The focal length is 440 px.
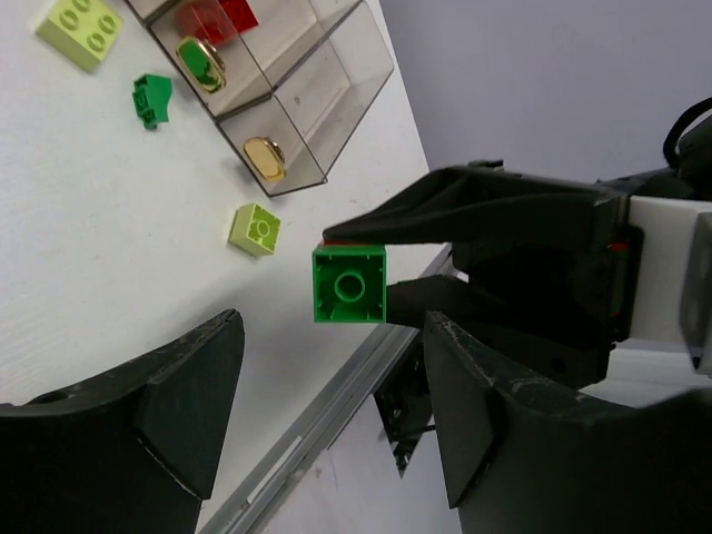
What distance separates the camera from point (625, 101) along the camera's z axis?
577 mm

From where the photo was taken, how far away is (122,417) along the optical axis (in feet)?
0.23

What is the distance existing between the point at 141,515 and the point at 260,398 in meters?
0.29

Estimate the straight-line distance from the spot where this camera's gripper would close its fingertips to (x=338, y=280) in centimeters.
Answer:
4.4

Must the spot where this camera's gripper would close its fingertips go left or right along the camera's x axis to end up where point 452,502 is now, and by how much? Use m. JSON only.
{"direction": "right", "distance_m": 0.031}

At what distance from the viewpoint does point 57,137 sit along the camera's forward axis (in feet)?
0.83

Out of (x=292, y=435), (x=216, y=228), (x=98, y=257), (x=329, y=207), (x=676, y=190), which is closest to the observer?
(x=676, y=190)

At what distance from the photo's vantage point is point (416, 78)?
686mm

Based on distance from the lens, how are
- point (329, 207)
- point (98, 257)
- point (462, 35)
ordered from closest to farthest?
point (98, 257) → point (329, 207) → point (462, 35)

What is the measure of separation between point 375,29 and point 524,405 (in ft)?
1.61

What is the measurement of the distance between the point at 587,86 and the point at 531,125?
85mm

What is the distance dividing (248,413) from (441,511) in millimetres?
383

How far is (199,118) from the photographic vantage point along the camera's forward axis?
0.34m

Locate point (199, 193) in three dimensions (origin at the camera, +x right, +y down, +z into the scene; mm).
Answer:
(-113, -60, 332)

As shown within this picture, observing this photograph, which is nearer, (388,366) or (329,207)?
(329,207)

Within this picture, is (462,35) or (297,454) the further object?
(462,35)

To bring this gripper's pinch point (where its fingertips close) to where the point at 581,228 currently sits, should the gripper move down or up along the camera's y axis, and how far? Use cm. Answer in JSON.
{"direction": "up", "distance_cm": 3.2}

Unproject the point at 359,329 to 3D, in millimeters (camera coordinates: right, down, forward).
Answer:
(14, 65, 487)

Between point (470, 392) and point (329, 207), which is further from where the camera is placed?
point (329, 207)

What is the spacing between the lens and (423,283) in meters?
0.25

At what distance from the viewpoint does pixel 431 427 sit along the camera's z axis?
557mm

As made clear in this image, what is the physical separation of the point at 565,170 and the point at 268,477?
1.910 ft

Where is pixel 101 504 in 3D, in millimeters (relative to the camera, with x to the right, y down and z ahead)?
(-39, 37, 68)

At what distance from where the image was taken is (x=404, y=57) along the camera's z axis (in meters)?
0.68

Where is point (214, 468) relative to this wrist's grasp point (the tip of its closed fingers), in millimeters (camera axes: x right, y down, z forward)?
(-31, 37, -31)

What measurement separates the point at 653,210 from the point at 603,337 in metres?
0.05

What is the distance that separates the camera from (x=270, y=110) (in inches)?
12.60
